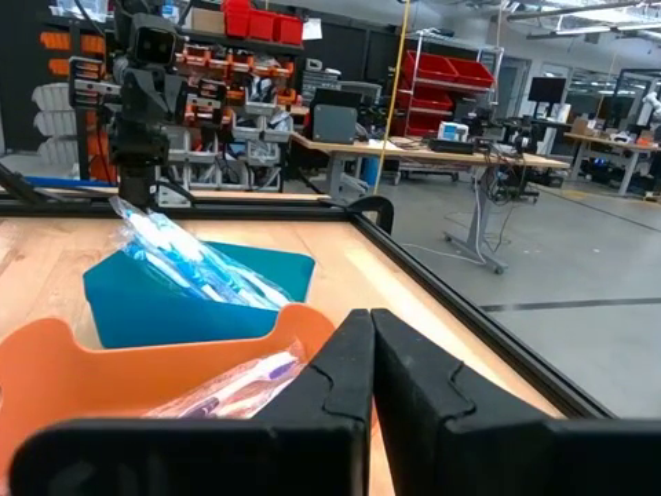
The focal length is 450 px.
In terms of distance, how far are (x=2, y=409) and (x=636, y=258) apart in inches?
172.46

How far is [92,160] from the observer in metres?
2.47

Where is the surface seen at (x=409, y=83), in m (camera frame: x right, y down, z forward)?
(0.890, -1.855, 5.069)

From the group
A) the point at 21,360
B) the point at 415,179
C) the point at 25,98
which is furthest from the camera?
the point at 415,179

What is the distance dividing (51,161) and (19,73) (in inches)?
70.19

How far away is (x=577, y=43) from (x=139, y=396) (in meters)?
6.48

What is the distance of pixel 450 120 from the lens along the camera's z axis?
5151 millimetres

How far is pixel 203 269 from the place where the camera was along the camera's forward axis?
1.335ft

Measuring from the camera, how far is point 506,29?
5.34m

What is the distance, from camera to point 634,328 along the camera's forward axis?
8.185 feet

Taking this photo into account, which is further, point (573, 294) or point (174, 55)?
point (573, 294)

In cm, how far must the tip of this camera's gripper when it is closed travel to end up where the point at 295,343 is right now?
23.0

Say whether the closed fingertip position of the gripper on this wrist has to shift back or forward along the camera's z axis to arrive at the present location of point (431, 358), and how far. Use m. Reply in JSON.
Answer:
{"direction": "back", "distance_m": 0.033}

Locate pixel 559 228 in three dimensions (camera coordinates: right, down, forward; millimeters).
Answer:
(2170, -187, 4257)

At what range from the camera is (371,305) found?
52.2 centimetres

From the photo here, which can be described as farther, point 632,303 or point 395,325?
point 632,303

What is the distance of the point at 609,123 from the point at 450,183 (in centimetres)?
215.1

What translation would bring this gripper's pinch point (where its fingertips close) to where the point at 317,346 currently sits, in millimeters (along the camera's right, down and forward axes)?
(-19, 52, 214)

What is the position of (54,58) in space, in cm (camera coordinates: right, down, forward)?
(-148.6, -101.7, 237.0)

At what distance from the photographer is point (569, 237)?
400.9cm

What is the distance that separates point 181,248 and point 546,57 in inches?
243.11

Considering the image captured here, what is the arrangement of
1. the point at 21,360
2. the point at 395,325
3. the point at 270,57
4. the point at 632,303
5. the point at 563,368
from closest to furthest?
the point at 395,325, the point at 21,360, the point at 563,368, the point at 270,57, the point at 632,303

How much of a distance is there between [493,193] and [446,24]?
3.20m

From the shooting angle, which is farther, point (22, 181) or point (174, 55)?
point (22, 181)

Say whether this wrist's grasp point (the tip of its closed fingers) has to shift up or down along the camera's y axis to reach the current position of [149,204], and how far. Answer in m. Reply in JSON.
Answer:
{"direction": "up", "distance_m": 0.088}

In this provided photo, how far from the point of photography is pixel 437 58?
5.12 metres

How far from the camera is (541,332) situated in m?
2.31
